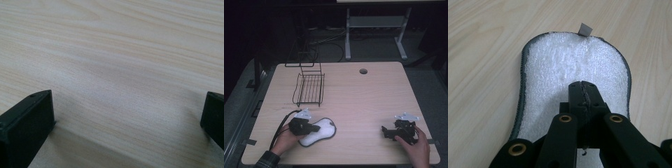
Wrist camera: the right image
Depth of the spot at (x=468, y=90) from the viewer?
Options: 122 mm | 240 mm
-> 122 mm
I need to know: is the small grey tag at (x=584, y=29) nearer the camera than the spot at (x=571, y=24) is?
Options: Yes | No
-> Yes
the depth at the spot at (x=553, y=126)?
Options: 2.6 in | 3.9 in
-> 2.6 in
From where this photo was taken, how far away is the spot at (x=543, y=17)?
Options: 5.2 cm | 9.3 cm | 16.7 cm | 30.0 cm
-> 16.7 cm
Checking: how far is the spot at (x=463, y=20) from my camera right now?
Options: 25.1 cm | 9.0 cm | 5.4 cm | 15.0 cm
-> 15.0 cm
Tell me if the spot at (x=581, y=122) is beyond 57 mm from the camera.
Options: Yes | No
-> Yes
